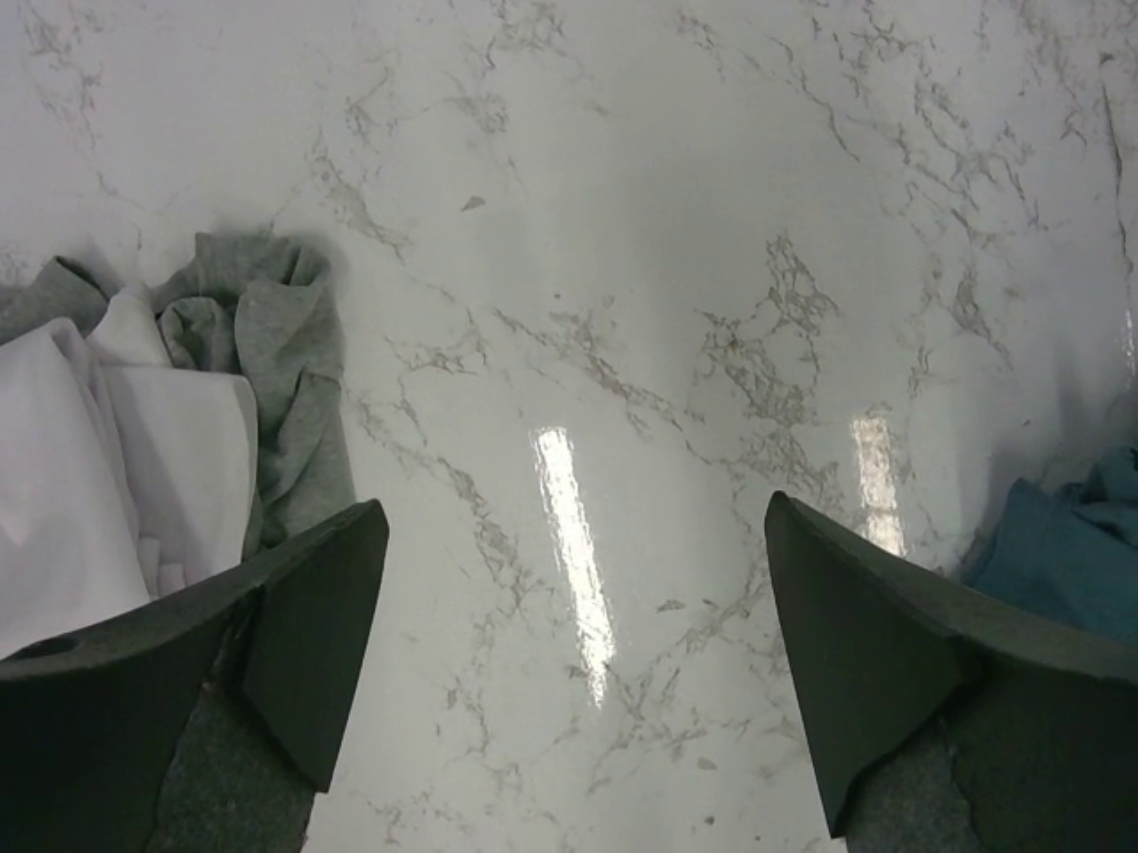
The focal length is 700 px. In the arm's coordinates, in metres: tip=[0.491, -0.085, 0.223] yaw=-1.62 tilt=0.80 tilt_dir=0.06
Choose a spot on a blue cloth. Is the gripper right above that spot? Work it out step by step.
Blue cloth: pixel (1060, 558)
Where the gripper would land: (623, 432)
Gap right in the image ≈ 0.187 m
Gap up in the image ≈ -0.049 m
Image right, in the arm's axes = (cos(yaw), sin(yaw)) = (cos(-1.62), sin(-1.62)) = (-0.049, -0.999)
Image up, in the arm's axes = (-sin(yaw), cos(yaw)) = (0.999, -0.049)
Move = gap right · image right + gap up · image up = 0.187 · (-0.049, -0.999) + (-0.049) · (0.999, -0.049) = (-0.058, -0.184) m
New position = tip + move = (0.491, -0.085) + (-0.058, -0.184) = (0.433, -0.269) m
Distance to move = √((-0.058)² + (-0.184)²) = 0.193 m
Lined up (within 0.02 m)? 0.193 ≥ 0.02, so no
